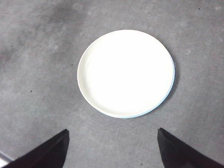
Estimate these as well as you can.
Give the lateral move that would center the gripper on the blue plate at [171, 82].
11.5 centimeters to the right
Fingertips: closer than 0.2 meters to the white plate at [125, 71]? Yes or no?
no
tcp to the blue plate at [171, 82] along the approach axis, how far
~22.5 centimeters
